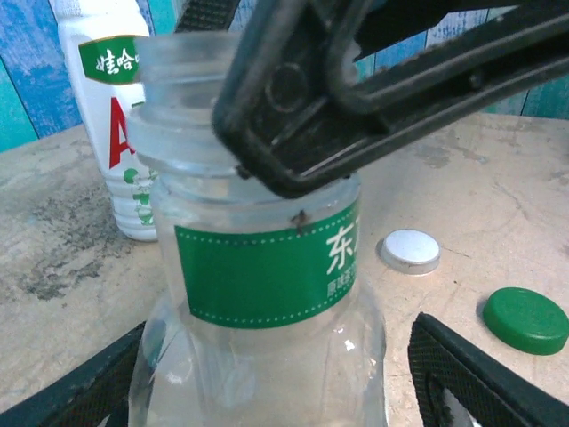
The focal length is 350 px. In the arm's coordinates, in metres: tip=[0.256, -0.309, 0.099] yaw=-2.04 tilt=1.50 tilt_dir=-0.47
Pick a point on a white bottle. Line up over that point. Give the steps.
White bottle: pixel (100, 30)
Spot straight below the gripper: below the picture
Offset right in the picture ≈ -0.106 m
Offset up in the picture ≈ 0.162 m
Picture right, in the arm's axes = (cos(yaw), sin(yaw)) = (cos(-2.04), sin(-2.04)) = (-0.452, -0.892)
Picture up, in the arm's axes = (-sin(yaw), cos(yaw)) = (0.892, -0.452)
Move = offset right × picture right + offset up × picture up = -0.106 × (-0.452, -0.892) + 0.162 × (0.892, -0.452) = (0.192, 0.021) m
New position = tip + move = (0.256, -0.309) + (0.192, 0.021) = (0.448, -0.288) m
Distance to move = √(0.192² + 0.021²) = 0.193 m
Lined up already (within 0.02 m)? 0.193 ≥ 0.02, so no
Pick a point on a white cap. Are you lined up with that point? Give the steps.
White cap: pixel (410, 251)
Spot straight below the gripper: below the picture
Offset right in the picture ≈ 0.082 m
Offset up in the picture ≈ 0.131 m
Picture right, in the arm's axes = (cos(yaw), sin(yaw)) = (cos(-2.04), sin(-2.04)) = (-0.452, -0.892)
Picture up, in the arm's axes = (-sin(yaw), cos(yaw)) = (0.892, -0.452)
Move = offset right × picture right + offset up × picture up = 0.082 × (-0.452, -0.892) + 0.131 × (0.892, -0.452) = (0.080, -0.132) m
New position = tip + move = (0.256, -0.309) + (0.080, -0.132) = (0.336, -0.441) m
Distance to move = √(0.080² + (-0.132)²) = 0.154 m
Lined up (within 0.02 m)? 0.154 ≥ 0.02, so no
